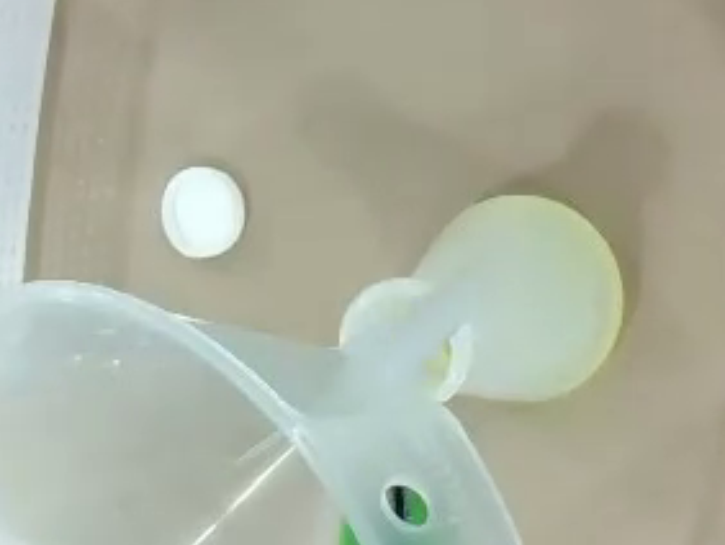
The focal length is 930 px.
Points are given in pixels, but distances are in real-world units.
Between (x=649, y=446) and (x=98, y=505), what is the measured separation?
0.344 metres

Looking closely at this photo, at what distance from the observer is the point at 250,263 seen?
0.543m

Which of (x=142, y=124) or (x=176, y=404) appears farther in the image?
(x=142, y=124)

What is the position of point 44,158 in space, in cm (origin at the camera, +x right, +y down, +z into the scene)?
(-21.7, -7.9, 60.9)

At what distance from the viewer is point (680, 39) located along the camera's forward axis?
1.406ft

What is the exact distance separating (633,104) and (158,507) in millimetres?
343

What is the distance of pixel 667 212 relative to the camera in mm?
440

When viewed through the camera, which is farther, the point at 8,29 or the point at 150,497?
the point at 8,29

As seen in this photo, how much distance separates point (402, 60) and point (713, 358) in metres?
0.224

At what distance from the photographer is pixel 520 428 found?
0.481 meters

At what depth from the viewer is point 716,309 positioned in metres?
0.433

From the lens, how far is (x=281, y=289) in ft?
1.757

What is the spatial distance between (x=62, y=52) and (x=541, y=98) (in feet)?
1.069

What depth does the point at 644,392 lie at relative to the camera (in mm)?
451

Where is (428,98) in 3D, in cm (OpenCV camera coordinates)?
(3.5, -9.2, 48.7)

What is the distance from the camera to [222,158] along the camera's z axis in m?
0.546

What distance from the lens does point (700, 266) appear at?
0.435 m

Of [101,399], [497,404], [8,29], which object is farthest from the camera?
[8,29]

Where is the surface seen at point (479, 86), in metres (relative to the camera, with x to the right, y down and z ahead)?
(0.061, -0.097, 0.475)

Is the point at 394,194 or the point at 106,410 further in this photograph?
the point at 394,194

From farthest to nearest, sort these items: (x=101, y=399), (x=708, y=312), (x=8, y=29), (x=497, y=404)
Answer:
1. (x=8, y=29)
2. (x=497, y=404)
3. (x=708, y=312)
4. (x=101, y=399)

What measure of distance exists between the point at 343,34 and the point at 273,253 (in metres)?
0.131

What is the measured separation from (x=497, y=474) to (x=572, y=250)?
12.7 cm
